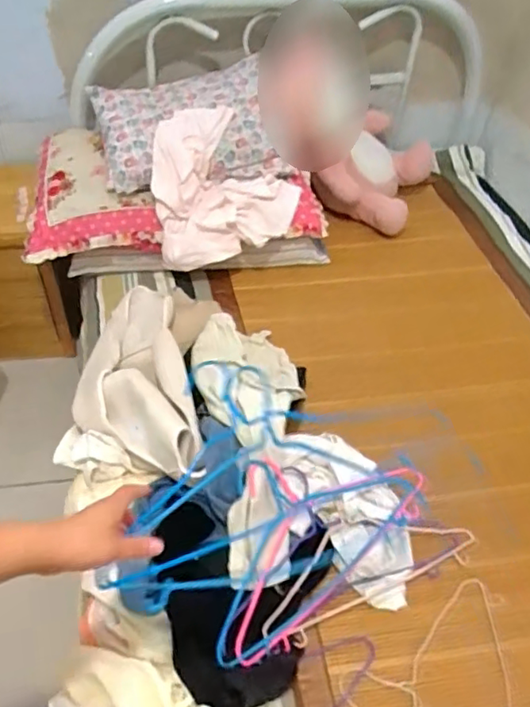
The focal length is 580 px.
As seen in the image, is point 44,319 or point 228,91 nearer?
point 228,91

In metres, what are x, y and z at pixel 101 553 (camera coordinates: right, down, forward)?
(-0.157, 0.190, 0.544)

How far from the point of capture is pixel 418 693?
2.988 ft

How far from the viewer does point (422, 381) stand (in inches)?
53.28

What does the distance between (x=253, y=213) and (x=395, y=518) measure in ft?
2.590

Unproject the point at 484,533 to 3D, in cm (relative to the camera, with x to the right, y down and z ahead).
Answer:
(39.4, 32.5, 108.6)

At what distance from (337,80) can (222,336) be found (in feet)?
2.952

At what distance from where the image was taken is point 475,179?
1.863 metres

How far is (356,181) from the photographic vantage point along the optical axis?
1.704 meters

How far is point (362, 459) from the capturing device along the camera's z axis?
1.073 metres

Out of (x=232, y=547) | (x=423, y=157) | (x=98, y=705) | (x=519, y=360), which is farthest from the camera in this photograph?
(x=423, y=157)

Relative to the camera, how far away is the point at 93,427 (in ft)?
3.743

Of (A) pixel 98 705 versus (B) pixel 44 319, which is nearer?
(A) pixel 98 705

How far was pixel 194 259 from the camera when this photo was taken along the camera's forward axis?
4.759 ft

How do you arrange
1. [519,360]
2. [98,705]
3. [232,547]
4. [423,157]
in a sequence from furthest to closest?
[423,157], [519,360], [232,547], [98,705]

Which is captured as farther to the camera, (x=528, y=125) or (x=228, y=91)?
(x=528, y=125)

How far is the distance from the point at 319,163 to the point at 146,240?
75.3cm

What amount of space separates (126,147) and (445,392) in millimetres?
949

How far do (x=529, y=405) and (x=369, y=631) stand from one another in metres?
0.640

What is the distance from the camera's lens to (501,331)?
1.467 metres

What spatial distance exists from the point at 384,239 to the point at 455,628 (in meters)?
1.026

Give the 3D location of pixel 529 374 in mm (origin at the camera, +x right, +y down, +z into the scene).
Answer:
(603, 46, 1375)

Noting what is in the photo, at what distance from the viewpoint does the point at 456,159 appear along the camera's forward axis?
1.890 meters
